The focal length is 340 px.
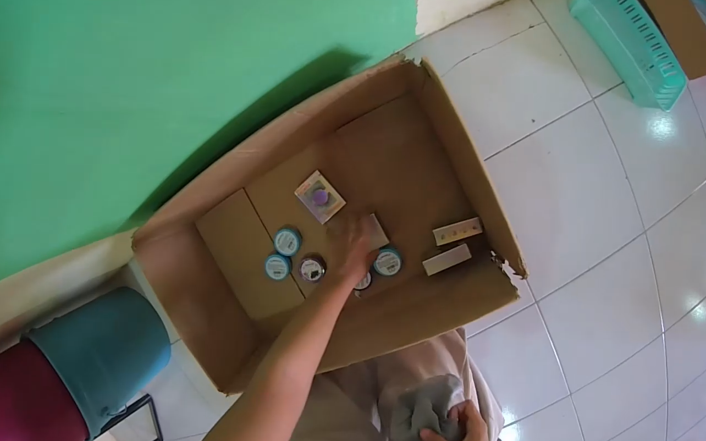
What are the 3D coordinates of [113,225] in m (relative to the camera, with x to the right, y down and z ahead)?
(-0.423, 0.001, 0.487)

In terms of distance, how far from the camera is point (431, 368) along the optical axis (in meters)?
0.488

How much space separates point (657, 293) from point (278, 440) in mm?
835

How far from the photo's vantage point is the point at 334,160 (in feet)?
2.075

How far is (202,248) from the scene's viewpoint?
2.178 ft

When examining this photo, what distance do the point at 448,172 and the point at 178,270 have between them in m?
0.519

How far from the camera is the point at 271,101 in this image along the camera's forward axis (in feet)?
1.629

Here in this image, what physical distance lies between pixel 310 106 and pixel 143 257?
40.2 centimetres

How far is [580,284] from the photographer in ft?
1.893

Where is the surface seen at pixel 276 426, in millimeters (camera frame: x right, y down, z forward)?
(-62, 160, 225)

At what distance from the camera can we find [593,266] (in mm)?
562

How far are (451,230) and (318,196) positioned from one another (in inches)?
9.63

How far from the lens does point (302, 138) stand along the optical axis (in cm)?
55.3

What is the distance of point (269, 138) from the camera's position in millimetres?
471

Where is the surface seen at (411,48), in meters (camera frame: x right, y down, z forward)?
(0.103, -0.315, 0.555)

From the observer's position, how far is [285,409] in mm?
247

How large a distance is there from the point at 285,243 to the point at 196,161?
0.237m
